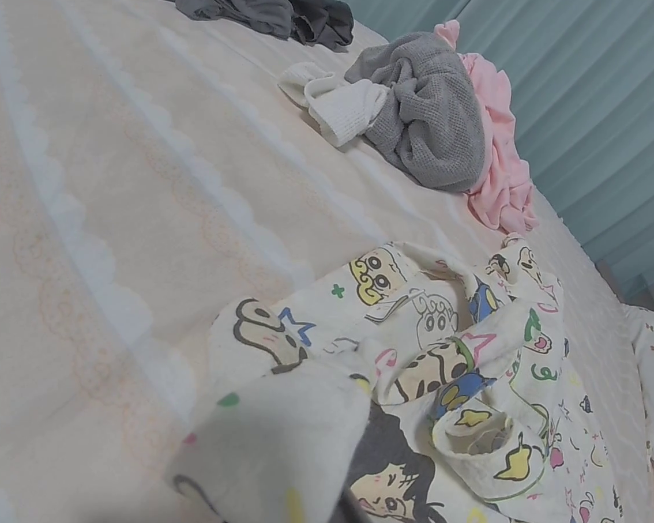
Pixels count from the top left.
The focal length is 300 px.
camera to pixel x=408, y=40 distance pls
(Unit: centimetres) 32.7 centimetres
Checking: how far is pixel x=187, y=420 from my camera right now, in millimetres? 84 millimetres
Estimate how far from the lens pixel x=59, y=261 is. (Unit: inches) 3.5 inches
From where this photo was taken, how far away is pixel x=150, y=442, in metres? 0.074 metres
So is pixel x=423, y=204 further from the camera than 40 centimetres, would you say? no
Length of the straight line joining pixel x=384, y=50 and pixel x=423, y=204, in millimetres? 248 millimetres
